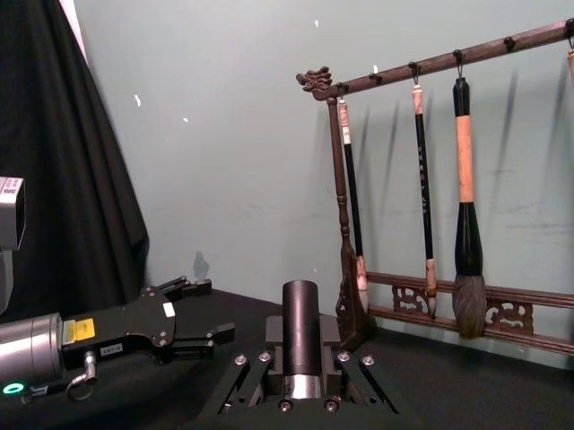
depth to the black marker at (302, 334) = 5.8 in
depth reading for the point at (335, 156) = 16.9 in
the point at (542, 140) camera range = 13.6 in
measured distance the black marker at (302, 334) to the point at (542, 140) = 13.4 in
